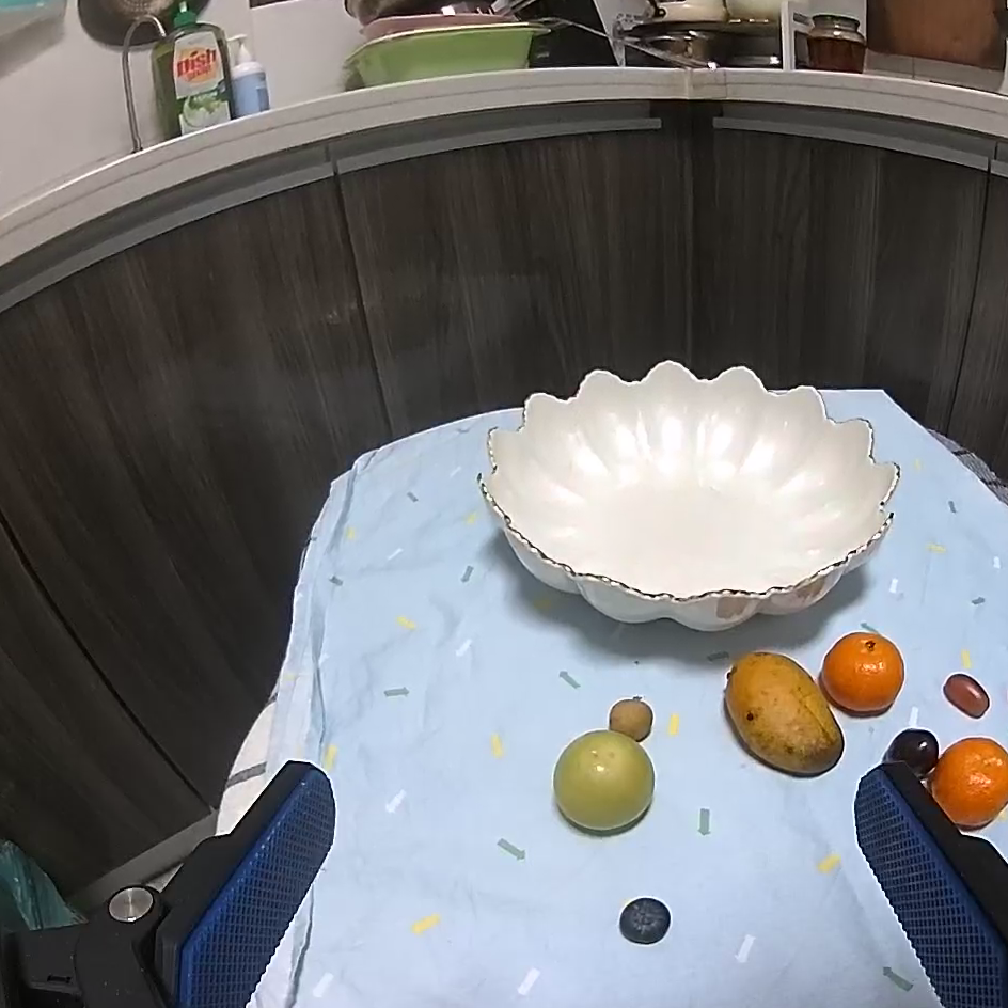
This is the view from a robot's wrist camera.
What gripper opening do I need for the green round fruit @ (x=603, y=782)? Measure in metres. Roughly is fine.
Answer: roughly 0.05 metres
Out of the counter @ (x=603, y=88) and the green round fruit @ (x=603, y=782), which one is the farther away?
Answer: the counter
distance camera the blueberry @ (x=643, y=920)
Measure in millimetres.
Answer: roughly 254 millimetres
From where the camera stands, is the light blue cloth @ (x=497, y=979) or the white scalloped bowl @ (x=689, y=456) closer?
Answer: the light blue cloth
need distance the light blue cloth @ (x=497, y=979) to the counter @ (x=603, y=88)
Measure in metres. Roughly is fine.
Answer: roughly 0.76 metres
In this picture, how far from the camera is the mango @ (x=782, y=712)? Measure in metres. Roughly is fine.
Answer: roughly 0.31 metres
